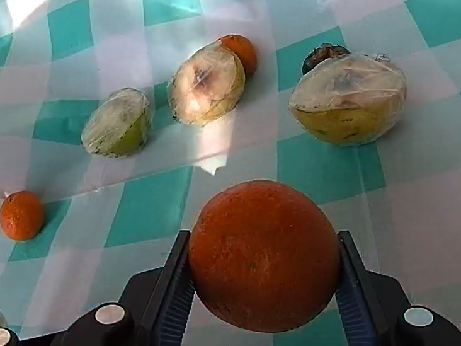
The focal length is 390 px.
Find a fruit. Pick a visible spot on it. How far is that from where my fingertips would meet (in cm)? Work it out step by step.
Where the fingertips would meet: at (266, 253), depth ≈ 12.9 cm
Fruit: at (262, 247), depth ≈ 9.5 cm
Forward = object depth − fingertip depth = 9.5 − 12.9 = -3.4 cm
Right of the fingertips ≈ -0.1 cm
Down from the fingertips ≈ -1.1 cm
Distance = √(forward² + right² + down²) = √((-3.4)² + (-0.1)² + (-1.1)²) = 3.6 cm
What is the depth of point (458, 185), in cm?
16.2
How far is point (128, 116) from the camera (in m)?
0.273
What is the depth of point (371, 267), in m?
0.151
